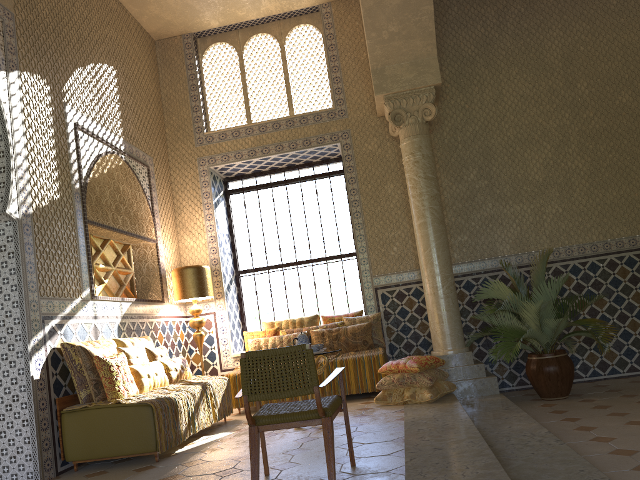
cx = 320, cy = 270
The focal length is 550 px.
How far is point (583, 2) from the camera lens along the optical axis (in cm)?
1079

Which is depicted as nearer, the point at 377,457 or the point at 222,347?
the point at 377,457

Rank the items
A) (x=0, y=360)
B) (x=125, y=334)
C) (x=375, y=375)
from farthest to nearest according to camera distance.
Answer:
(x=375, y=375) → (x=125, y=334) → (x=0, y=360)

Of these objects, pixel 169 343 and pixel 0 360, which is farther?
pixel 169 343

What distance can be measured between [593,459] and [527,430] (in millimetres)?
912

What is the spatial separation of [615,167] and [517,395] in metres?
4.70

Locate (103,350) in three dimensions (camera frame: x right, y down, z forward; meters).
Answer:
(-2.85, 1.05, 7.29)

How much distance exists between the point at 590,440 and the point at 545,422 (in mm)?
1238

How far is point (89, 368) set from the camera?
697 centimetres

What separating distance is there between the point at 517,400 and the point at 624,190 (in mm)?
4496

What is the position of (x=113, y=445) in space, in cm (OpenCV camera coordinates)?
(-247, 209, 662)

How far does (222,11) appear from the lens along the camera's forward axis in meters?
11.3

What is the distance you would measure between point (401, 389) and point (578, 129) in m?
6.24

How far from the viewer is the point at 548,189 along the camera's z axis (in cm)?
1060

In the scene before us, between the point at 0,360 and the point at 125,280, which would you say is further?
the point at 125,280

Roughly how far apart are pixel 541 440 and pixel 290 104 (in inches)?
334

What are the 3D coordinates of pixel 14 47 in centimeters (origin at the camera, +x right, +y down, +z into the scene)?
(-394, -288, 713)

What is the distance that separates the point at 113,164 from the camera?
30.5 feet

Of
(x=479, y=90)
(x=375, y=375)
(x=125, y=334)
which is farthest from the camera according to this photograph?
(x=479, y=90)

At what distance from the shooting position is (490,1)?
36.2 feet

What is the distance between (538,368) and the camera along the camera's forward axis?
8921 mm

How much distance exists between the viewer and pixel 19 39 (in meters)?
7.25

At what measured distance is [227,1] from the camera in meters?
11.0
